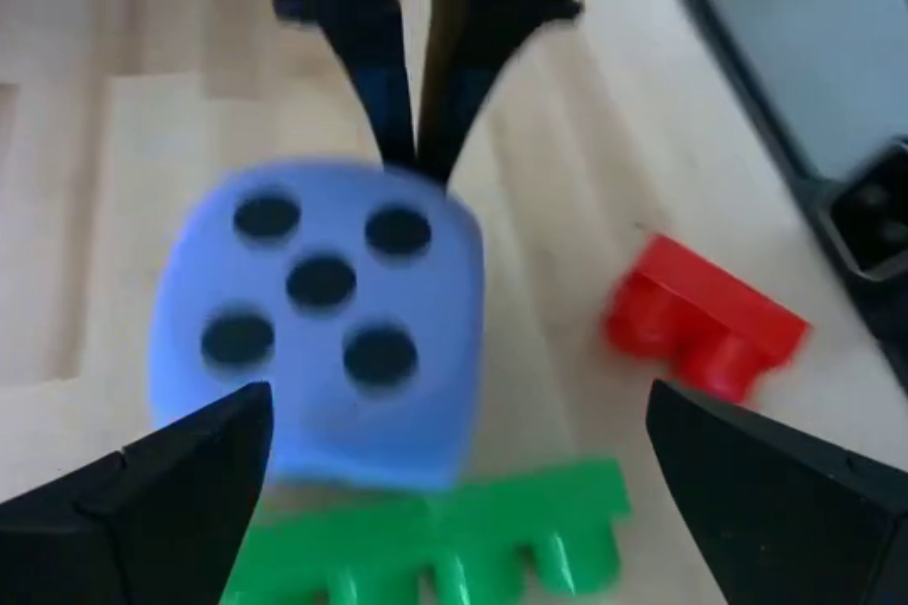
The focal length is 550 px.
In the plane perpendicular to the gripper's axis, the tool must move to align with the purple soft die at column 322, row 283 by 3.2 cm left and 1.8 cm up.
The fingertips would come level with the purple soft die at column 322, row 283 after a forward move of 2.4 cm.
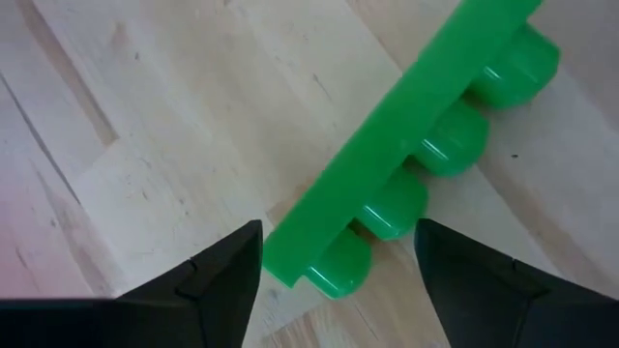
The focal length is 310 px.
In the plane perpendicular to the gripper's axis, the tool must move to align with the long green toy brick at column 486, row 61 by 4.6 cm right and 5.6 cm up.
The fingertips would come level with the long green toy brick at column 486, row 61 after a forward move of 1.0 cm.
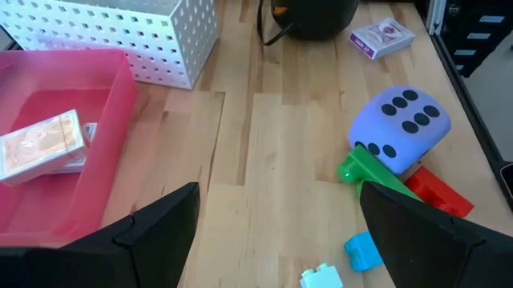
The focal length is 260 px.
In the plane perpendicular to the gripper's axis, the tool must move to align with the pink tray at column 54, row 81 by 32.7 cm left and 1.5 cm up.
The fingertips would come level with the pink tray at column 54, row 81 after a forward move of 30.9 cm.
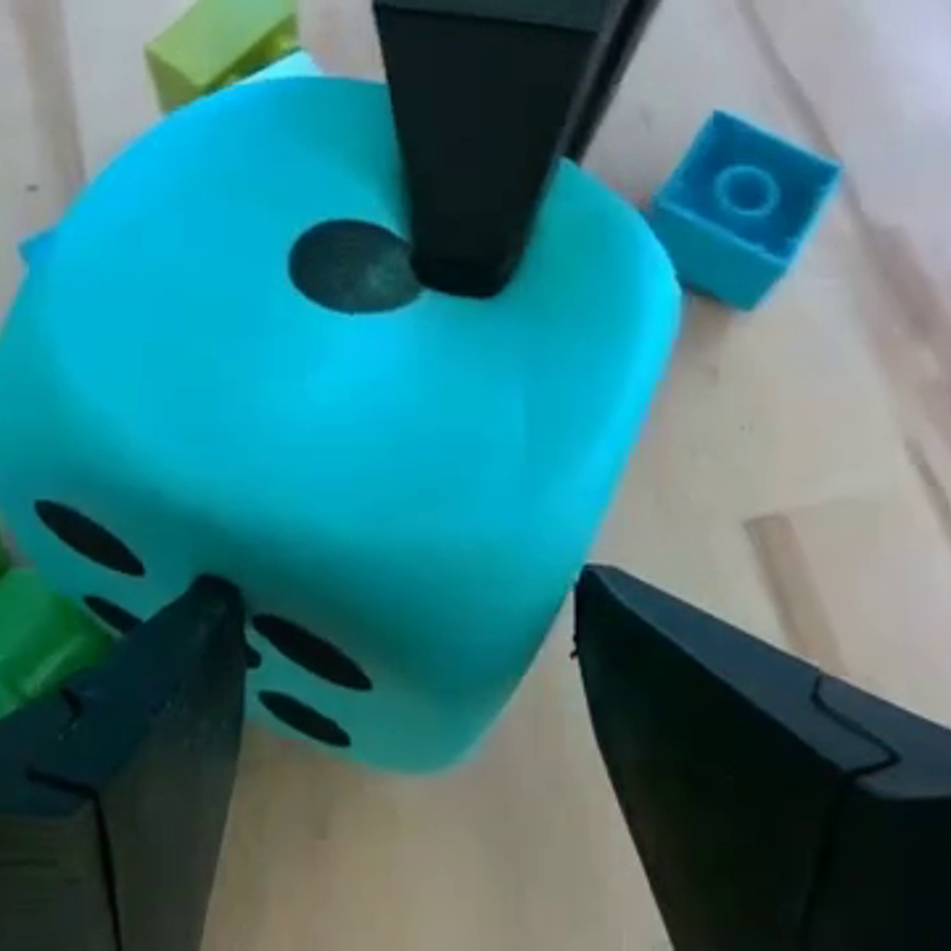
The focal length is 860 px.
In the plane perpendicular to the gripper's axis, the tool must move to align with the teal die at column 286, row 423 by 1.7 cm left and 2.8 cm up.
The fingertips would come level with the small blue brick at column 751, row 186 after a forward move of 10.7 cm.
